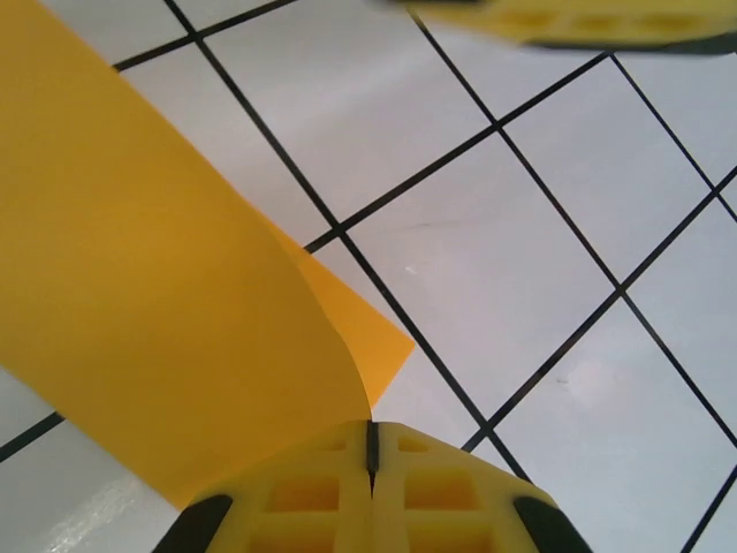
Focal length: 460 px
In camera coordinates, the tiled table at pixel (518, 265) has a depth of 20.7 cm.
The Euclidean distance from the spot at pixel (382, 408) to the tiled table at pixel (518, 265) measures 9.0 cm.
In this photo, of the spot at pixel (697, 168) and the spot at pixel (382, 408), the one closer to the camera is the spot at pixel (382, 408).
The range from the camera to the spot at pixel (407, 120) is 20.8 cm.
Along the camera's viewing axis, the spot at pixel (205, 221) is 17.0 cm out.
